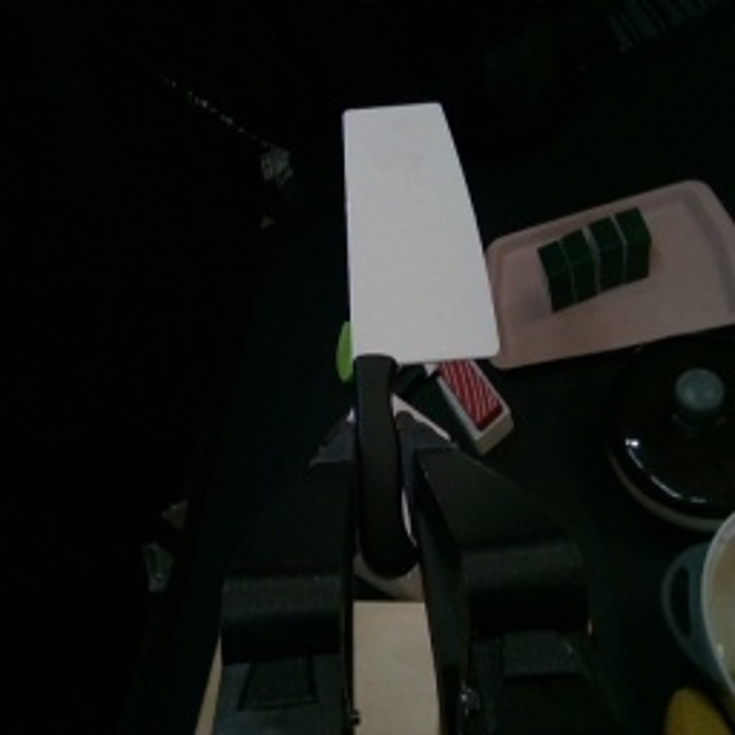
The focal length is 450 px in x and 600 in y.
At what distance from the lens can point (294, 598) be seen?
7.2 cm

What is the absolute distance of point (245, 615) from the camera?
0.071 metres

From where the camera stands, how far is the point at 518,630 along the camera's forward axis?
0.237ft

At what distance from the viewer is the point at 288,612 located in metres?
0.071

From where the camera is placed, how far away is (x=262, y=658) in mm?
71

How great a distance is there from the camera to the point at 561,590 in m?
0.072

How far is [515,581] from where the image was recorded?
72 millimetres

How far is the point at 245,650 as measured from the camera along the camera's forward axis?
0.232 ft
